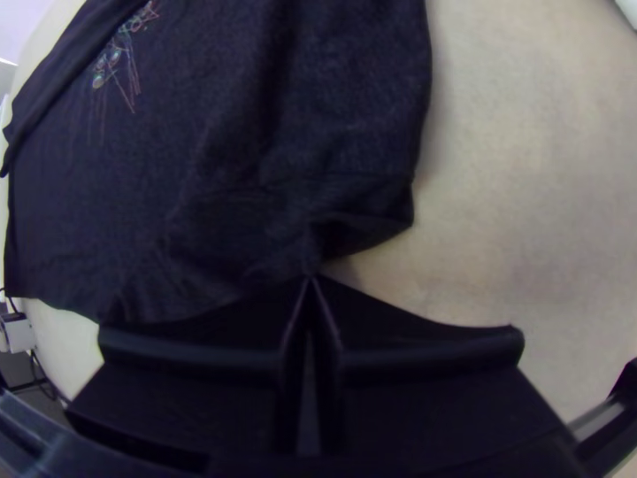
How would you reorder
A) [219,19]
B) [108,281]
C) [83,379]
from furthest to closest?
[83,379]
[108,281]
[219,19]

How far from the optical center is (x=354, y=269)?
0.417 ft

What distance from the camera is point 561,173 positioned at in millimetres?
95

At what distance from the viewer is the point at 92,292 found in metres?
0.21

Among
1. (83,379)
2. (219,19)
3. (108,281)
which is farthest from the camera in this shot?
(83,379)

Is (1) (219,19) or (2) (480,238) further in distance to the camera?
(1) (219,19)

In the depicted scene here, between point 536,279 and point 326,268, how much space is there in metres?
0.09

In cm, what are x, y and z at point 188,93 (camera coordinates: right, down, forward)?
(-7.9, -8.5, 15.5)

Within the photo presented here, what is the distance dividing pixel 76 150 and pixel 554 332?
0.37 m

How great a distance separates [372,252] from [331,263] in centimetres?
1.8

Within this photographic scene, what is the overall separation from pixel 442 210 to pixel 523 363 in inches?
3.22

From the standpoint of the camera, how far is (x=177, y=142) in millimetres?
160

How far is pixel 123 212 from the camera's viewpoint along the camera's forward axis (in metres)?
0.18

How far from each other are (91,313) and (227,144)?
214 millimetres

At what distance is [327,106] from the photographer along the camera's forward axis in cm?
12.1

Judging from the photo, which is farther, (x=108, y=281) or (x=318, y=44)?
(x=108, y=281)

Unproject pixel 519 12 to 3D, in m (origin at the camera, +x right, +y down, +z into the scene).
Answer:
(0.098, -0.103, 0.090)

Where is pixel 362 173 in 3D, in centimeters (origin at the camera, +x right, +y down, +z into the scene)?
(1.7, -2.6, 11.7)

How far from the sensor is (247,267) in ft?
0.47

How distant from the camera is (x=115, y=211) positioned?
18.8cm

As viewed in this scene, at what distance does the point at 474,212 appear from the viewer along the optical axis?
0.364ft

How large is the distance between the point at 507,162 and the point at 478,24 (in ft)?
0.22
